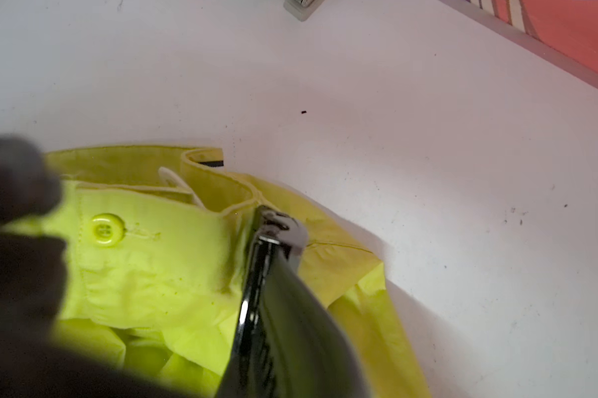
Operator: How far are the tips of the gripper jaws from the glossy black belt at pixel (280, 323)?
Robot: 1.2 inches.
